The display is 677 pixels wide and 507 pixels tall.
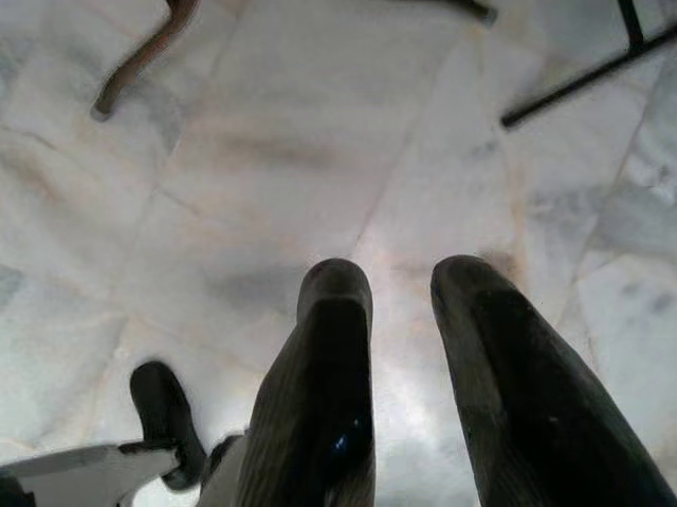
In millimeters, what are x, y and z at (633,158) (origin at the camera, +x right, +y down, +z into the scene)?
(472, -143, 678)

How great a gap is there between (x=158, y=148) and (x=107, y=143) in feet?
0.265

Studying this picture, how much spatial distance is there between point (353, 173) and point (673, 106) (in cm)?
53.1

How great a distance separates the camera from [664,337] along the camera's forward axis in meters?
0.665

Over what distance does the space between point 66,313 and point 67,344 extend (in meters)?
0.049

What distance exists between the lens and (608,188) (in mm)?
675

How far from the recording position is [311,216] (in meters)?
0.660

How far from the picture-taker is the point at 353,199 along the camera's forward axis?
66.3cm

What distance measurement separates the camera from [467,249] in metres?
0.662

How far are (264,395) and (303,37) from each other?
0.708 metres

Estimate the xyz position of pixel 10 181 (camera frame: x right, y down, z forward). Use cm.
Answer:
(-51.6, -10.4, 65.9)

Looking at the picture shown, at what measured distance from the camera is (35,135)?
663mm

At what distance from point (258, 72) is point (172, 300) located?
0.383 meters

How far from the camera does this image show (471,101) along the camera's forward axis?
673 mm

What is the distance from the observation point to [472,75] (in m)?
0.676

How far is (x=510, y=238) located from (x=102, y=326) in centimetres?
64.9

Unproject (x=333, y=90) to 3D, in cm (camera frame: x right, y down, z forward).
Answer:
(-1.0, -25.0, 67.1)

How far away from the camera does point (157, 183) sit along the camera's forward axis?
0.661 meters
